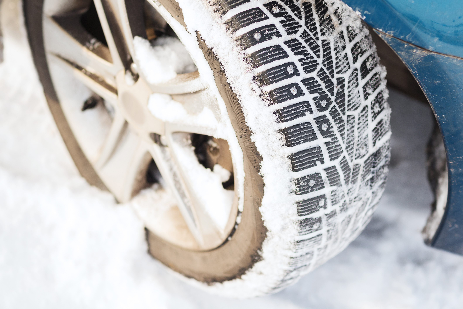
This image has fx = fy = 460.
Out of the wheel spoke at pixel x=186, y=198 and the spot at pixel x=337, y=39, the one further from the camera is the wheel spoke at pixel x=186, y=198.
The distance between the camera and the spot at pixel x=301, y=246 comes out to 0.474 m.
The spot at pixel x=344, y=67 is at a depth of 0.438 m.
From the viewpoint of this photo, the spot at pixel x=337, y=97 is 0.434 m away.
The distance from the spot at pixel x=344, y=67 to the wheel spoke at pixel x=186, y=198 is 0.266 m.
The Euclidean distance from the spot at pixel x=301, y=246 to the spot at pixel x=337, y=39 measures 0.211 m.
